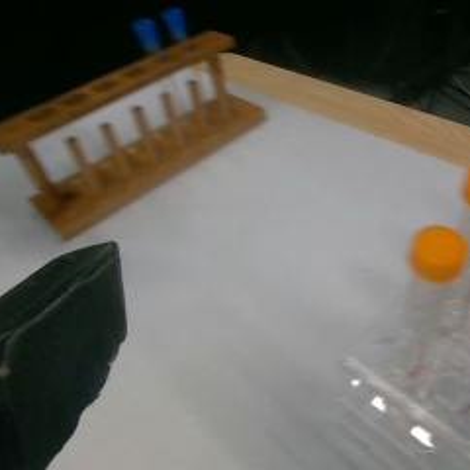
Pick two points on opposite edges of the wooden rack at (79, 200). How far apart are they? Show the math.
Real size ≈ 10.7 cm
Edge pixels: (102, 76), (152, 189)
Size in pixels = √((152 − 102)² + (189 − 76)²) = 124 px
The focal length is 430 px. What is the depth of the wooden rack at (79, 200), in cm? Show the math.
Depth = focal length × real size ÷ size in pixels = 430 × 10.7 ÷ 124 = 37.1 cm
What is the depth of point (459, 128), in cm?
45.7
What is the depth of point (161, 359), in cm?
27.4
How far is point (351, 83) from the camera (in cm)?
162.4
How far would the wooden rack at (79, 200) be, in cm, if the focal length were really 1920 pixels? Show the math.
Depth = focal length × real size ÷ size in pixels = 1920 × 10.7 ÷ 124 = 165.7 cm
